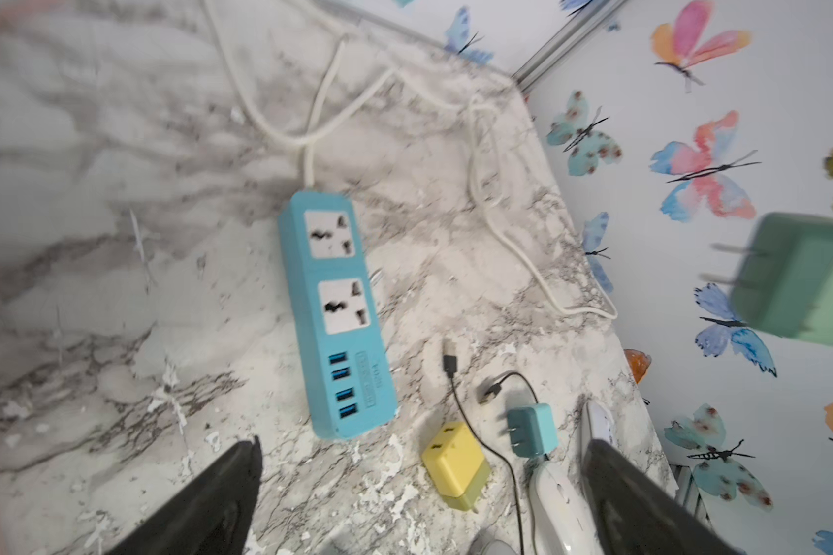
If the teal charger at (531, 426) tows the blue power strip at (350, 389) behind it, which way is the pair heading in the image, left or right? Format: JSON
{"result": "right"}
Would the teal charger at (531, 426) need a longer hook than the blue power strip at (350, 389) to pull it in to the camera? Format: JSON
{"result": "yes"}
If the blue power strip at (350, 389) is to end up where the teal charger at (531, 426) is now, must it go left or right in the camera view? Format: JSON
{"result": "right"}
